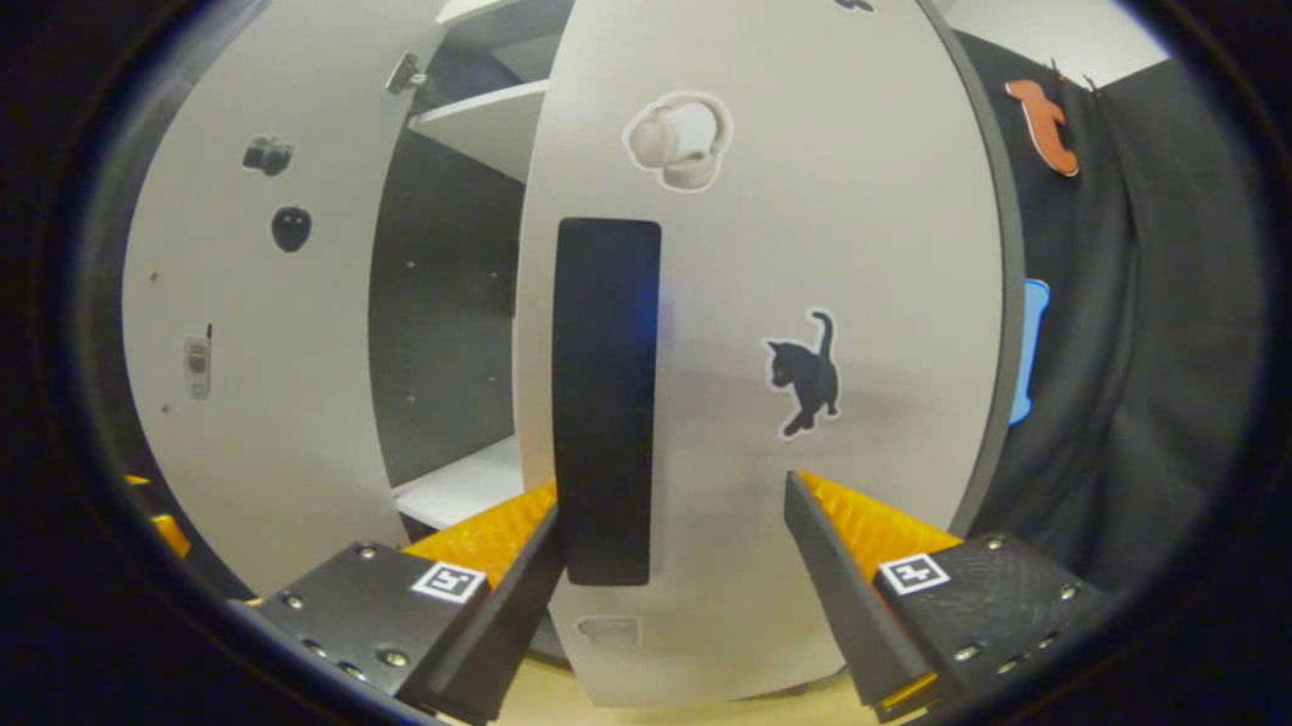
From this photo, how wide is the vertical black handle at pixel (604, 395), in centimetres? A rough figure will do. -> 3 centimetres
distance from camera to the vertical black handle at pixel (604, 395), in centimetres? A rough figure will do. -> 12 centimetres
